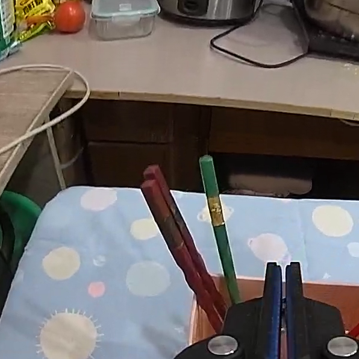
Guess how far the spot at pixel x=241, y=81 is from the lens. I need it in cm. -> around 63.7 cm
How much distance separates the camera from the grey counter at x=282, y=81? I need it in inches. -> around 25.4 in
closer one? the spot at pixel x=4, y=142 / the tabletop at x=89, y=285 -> the tabletop at x=89, y=285
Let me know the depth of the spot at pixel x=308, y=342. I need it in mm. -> around 79 mm
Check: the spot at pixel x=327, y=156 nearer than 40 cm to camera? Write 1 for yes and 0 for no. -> 0
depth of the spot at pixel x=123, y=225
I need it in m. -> around 0.448 m
